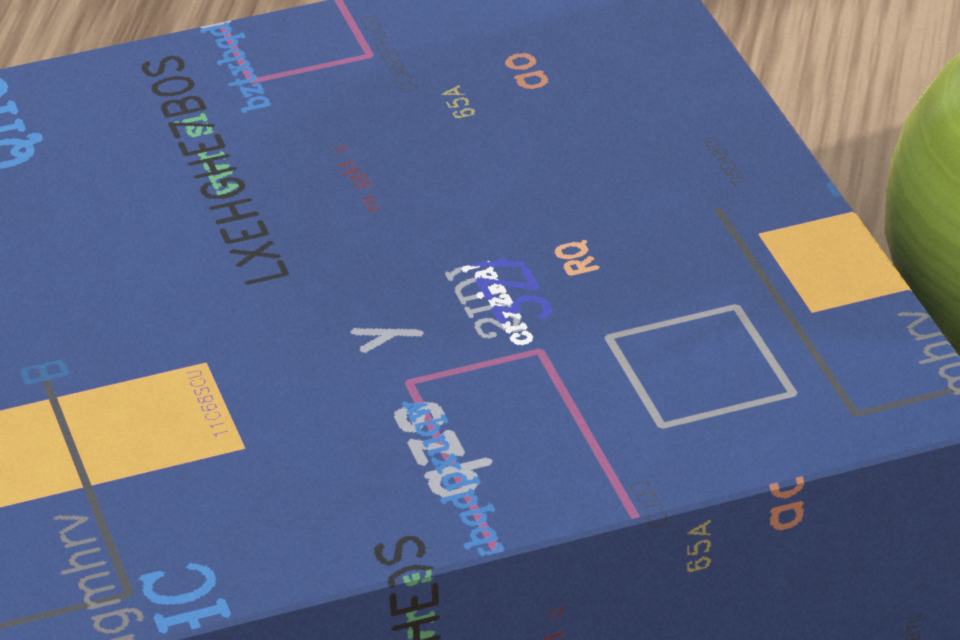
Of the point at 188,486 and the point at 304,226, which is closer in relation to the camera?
the point at 188,486

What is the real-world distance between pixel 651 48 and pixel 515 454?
5.18 inches

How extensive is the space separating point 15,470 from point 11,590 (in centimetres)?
3.2

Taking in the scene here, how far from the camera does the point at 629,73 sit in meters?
0.735

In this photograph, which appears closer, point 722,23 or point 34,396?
point 34,396

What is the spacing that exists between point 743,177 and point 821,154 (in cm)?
9.9

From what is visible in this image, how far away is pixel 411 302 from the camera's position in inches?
26.66

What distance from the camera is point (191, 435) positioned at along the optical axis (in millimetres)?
648

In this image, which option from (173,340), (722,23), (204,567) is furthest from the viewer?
(722,23)

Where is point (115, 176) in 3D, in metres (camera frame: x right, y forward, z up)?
(-0.072, 0.713, 0.028)

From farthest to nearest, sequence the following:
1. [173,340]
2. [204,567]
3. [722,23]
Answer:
[722,23]
[173,340]
[204,567]

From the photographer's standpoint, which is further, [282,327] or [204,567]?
[282,327]

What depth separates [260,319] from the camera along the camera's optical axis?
67.5 centimetres

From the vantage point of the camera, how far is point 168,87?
737mm

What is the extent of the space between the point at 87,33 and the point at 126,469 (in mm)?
230

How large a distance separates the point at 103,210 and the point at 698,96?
0.122 m

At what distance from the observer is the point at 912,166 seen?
2.301 ft

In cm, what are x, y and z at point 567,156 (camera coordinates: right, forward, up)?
(1.7, 71.3, 3.2)

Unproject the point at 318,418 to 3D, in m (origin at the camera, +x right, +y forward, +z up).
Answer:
(-0.029, 0.651, -0.018)

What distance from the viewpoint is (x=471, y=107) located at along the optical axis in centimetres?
72.7

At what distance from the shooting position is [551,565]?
62.5 centimetres

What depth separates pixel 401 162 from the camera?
0.713 metres
